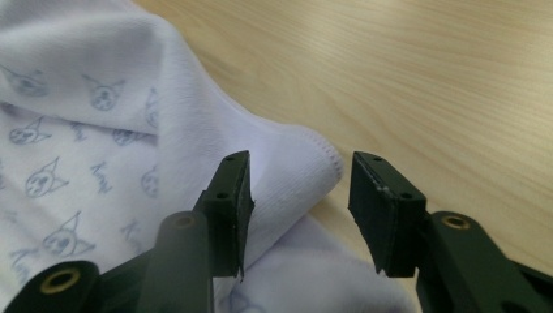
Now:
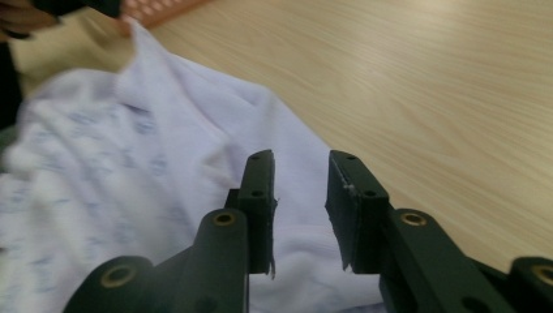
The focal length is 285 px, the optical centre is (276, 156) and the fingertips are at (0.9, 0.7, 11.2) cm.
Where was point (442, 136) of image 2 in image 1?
[366, 128]
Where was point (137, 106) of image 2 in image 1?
[14, 103]
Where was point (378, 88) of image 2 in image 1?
[302, 74]
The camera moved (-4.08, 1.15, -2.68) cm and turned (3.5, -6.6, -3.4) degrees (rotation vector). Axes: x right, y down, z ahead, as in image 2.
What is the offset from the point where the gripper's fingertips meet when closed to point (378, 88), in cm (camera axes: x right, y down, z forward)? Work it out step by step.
In image 1: (302, 74)
Lens distortion: small
Without the rotation = (302, 74) rotated by (-3.5, 6.6, 3.4) degrees = (339, 94)
Shift in x = 339 − 378 = -39 px
Pixels from centre = 339 − 276 = 63 px
Depth = (focal length × move right − pixels from centre × move ahead) / shift = (285 × (-4.08) − 63 × (-2.68)) / (-39) = (-1162.8 − (-168.84)) / (-39) = -993.96 / (-39) = 25.5 cm
Right of the camera = (x − centre x) × depth / focal length = (378 − 276) × 25.5 / 285 = 9.1 cm
Down from the camera = (y − centre y) × depth / focal length = (88 − 156) × 25.5 / 285 = -6.1 cm
From the fingertips = (right, down, depth) − fingertips = (9.1, -6.1, 25.5) − (0.9, 0.7, 11.2) = (8.2, -6.8, 14.3) cm
Between the fingers? no
